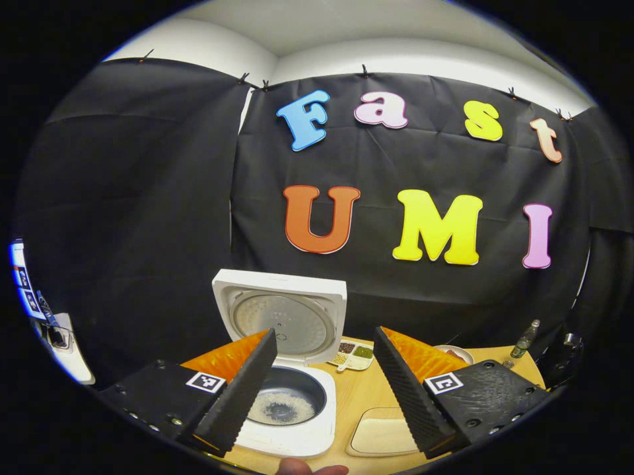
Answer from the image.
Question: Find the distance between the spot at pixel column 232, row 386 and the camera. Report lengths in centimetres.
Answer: about 6.7 centimetres

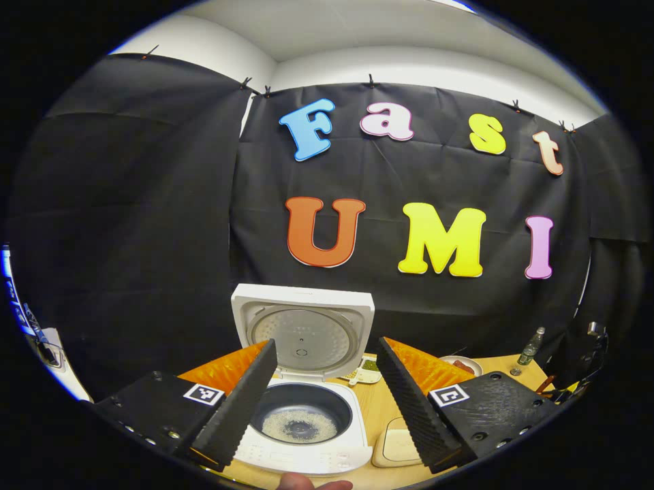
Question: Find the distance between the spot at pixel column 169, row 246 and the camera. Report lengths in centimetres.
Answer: about 63.5 centimetres

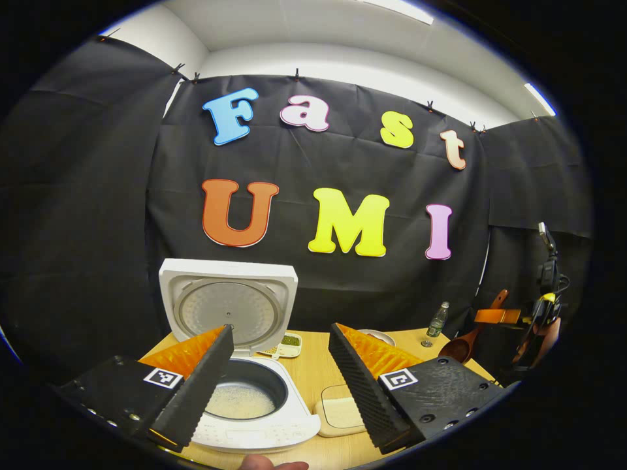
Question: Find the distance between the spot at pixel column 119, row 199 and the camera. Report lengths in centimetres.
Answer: about 50.4 centimetres

